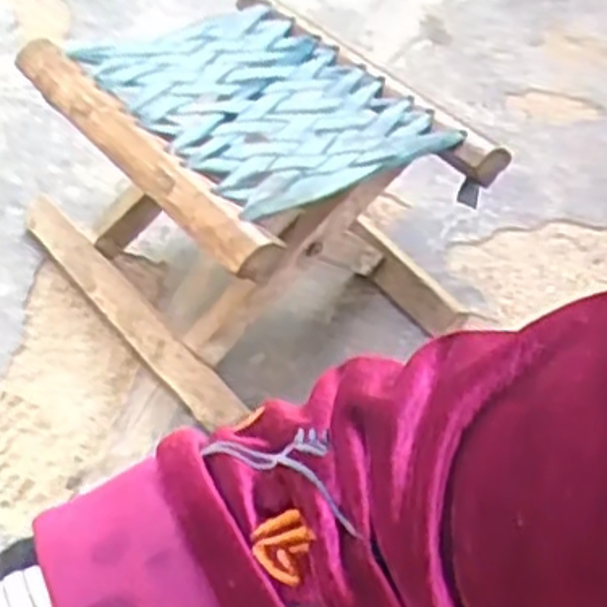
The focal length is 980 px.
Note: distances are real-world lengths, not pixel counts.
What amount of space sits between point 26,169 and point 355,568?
0.75m

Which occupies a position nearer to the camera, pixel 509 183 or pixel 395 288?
pixel 395 288

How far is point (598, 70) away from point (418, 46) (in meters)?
0.23

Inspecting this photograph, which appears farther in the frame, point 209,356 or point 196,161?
point 209,356

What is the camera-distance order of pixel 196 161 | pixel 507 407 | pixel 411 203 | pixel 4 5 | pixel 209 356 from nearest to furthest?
pixel 507 407 < pixel 196 161 < pixel 209 356 < pixel 411 203 < pixel 4 5

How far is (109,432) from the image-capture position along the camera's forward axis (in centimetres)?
68.1

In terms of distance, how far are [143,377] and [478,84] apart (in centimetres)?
61.9

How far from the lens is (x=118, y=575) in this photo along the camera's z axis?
0.23 metres

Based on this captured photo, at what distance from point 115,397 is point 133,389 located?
15mm

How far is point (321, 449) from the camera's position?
0.763 ft

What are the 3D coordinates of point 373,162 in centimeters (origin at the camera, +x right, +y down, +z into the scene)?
(4.8, -9.6, 68.2)

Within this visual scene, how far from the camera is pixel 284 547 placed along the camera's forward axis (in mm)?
232

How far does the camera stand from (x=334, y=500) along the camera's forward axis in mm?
227

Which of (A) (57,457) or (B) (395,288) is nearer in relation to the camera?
(A) (57,457)

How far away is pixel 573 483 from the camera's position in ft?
0.62

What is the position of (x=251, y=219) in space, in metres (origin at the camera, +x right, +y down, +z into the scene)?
(-0.032, -0.051, 0.602)

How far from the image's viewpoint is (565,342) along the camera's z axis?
0.732ft

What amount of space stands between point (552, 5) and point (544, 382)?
1.28 meters

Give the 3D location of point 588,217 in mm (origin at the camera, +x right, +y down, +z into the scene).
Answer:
(280, -84, 985)

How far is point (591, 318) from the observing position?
0.23 m

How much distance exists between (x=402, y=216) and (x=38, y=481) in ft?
1.41

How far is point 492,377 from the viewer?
0.728 feet

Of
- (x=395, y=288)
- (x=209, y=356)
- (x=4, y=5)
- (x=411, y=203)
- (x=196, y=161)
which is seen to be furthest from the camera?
(x=4, y=5)
